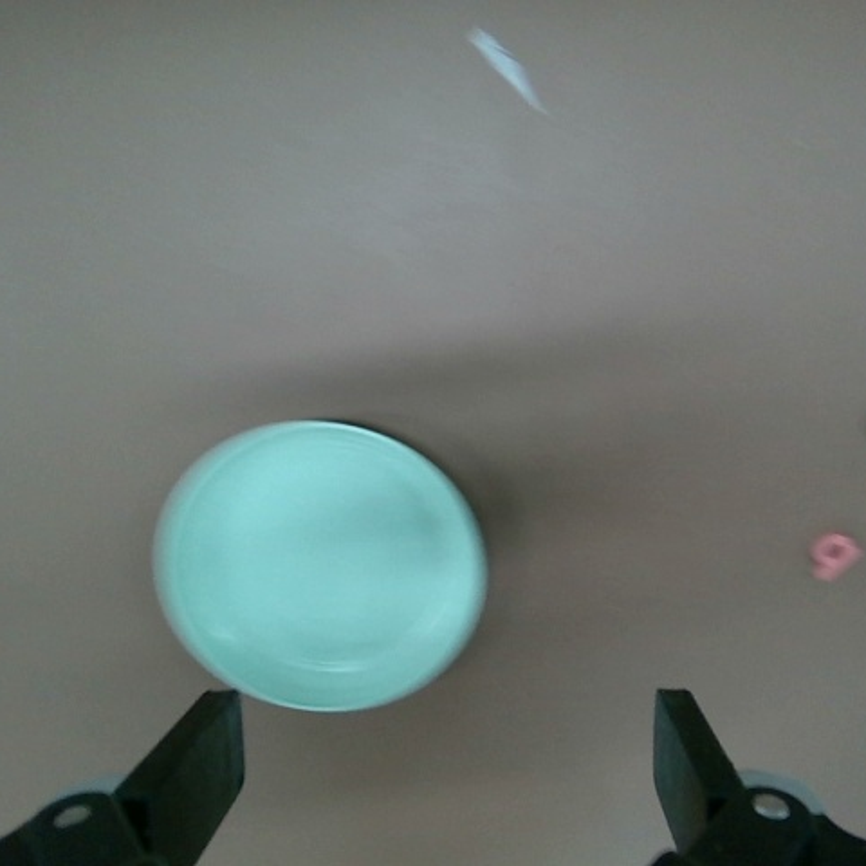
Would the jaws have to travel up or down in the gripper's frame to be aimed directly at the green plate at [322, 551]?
Down.
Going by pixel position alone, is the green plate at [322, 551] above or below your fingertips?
Above.
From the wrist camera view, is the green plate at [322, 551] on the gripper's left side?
Yep.
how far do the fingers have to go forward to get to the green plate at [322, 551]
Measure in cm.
29.1 centimetres.
